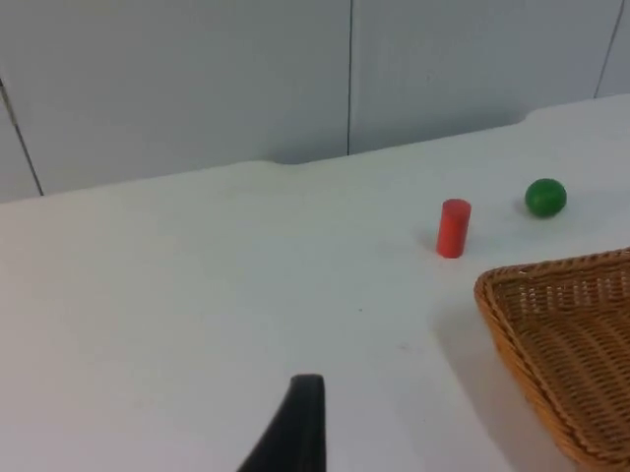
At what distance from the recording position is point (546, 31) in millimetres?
859

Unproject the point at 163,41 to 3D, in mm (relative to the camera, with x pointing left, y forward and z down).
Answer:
(178, 701, -237)

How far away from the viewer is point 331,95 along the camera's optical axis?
2.657 ft

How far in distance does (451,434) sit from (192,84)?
0.505 m

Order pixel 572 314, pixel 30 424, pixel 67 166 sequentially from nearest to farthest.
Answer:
pixel 30 424 → pixel 572 314 → pixel 67 166

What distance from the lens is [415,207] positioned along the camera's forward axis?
29.28 inches

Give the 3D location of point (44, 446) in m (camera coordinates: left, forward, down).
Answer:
(0.216, 0.481, 0.158)

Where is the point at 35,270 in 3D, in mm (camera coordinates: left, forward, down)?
(302, 650, 26)

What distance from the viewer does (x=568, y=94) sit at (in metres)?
0.946

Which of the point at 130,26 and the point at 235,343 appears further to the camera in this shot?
the point at 130,26

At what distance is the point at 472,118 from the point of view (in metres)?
0.918

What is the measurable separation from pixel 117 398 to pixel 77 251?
22.5 cm

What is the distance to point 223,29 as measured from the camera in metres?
0.713

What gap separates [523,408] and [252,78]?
499 millimetres

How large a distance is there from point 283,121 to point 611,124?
0.501 meters

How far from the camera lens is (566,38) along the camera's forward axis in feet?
2.876

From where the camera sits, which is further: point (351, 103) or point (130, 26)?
point (351, 103)

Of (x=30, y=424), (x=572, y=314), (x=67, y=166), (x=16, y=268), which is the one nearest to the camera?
(x=30, y=424)

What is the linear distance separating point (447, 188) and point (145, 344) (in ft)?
1.396

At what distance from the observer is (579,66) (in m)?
0.916

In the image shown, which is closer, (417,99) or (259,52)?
(259,52)

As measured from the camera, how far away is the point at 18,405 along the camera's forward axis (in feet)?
1.684

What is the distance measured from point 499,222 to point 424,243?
0.333ft
